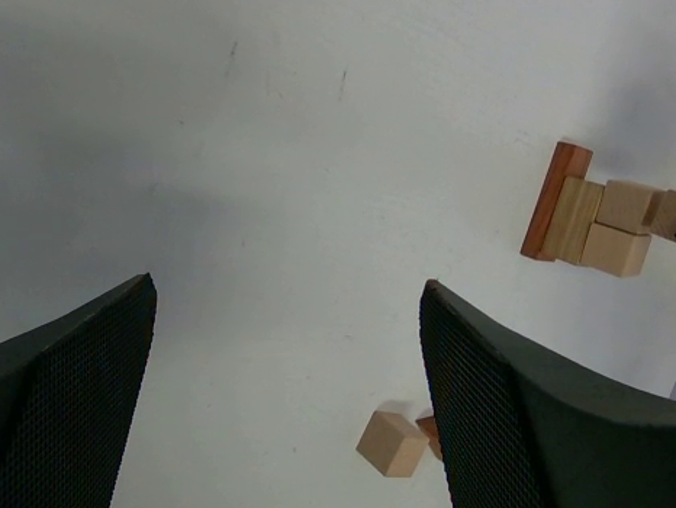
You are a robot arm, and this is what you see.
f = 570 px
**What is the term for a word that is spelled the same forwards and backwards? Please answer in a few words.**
A palindrome.

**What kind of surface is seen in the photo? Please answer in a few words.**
A plain, pale grey-white surface.

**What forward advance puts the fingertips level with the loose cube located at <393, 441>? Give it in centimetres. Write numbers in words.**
four centimetres

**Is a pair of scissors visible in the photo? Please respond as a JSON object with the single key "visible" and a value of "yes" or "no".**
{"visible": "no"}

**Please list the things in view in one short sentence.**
The photo shows several light and reddish-brown wooden blocks and two dark, textured gripper fingers.

